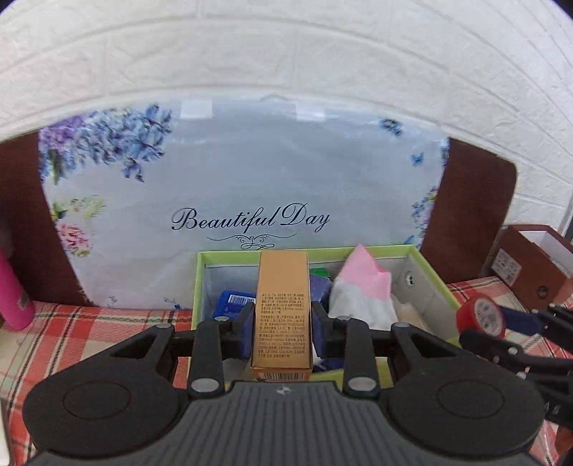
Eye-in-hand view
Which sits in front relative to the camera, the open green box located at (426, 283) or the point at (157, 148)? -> The point at (157, 148)
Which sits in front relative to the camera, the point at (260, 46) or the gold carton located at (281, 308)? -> The gold carton located at (281, 308)
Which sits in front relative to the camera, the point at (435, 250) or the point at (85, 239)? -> The point at (85, 239)
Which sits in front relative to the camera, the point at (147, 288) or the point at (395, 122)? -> The point at (395, 122)
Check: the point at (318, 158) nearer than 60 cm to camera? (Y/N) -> Y
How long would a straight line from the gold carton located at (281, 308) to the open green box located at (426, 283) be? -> 24.7 cm
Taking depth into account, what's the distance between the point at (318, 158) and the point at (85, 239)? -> 28.1 cm
